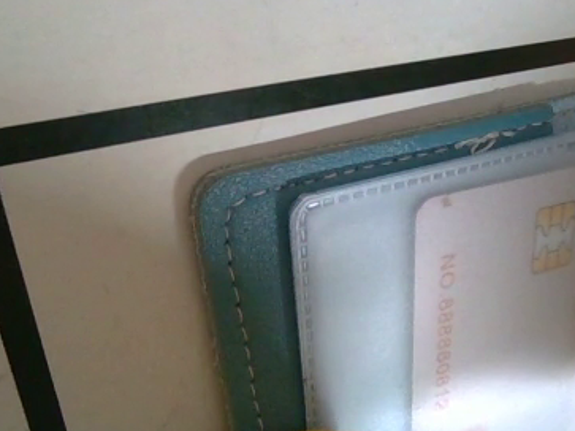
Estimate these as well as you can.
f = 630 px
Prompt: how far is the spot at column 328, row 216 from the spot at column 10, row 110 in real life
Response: 1.5 in

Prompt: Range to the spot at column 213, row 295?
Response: 3.1 in

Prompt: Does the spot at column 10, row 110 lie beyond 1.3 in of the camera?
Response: yes

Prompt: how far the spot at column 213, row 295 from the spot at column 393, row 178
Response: 1.1 in

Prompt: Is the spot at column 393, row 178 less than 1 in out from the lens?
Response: no

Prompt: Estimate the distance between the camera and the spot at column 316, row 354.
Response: 3.4 in

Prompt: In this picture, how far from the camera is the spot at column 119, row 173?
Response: 2.9 in

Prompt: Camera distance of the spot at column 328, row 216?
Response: 3.2 in

